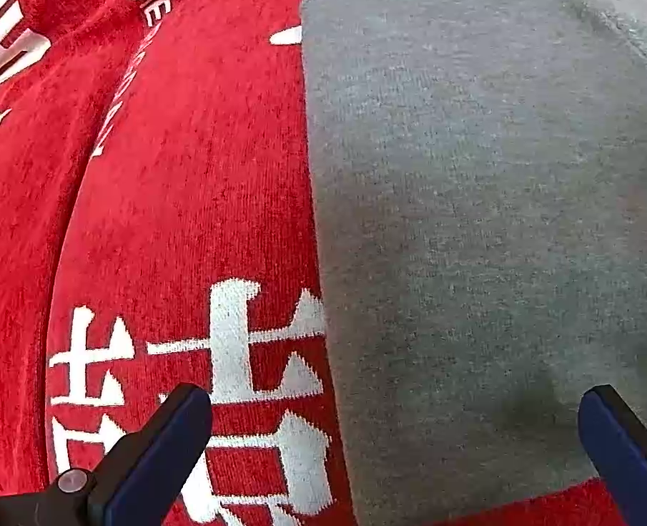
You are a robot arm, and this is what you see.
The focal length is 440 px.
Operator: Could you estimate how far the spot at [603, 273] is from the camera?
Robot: Roughly 11.3 centimeters.
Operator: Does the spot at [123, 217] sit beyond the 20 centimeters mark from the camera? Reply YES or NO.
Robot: YES.
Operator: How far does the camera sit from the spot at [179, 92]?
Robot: Somewhere near 28.3 centimeters.
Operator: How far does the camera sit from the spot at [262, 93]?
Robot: Roughly 25.4 centimeters.
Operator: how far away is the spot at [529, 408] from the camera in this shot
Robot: Its depth is about 10.3 centimeters.
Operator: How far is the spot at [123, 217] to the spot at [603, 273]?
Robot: Around 24.6 centimeters.
